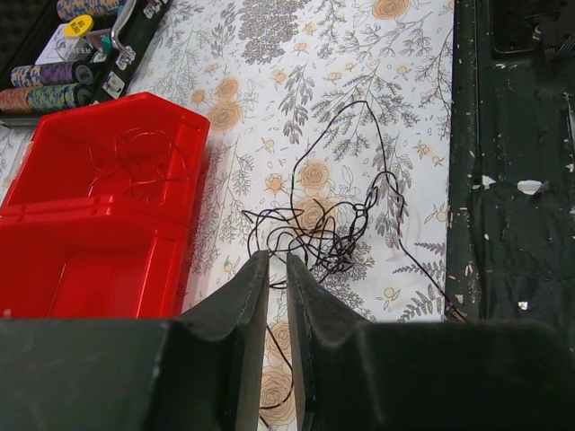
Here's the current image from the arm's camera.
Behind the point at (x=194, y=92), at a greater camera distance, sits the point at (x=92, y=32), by 9.2cm.
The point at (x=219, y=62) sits 44.0cm from the camera.
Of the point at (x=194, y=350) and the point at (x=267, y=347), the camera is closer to the point at (x=194, y=350).
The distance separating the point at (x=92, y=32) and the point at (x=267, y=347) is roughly 53.0cm.
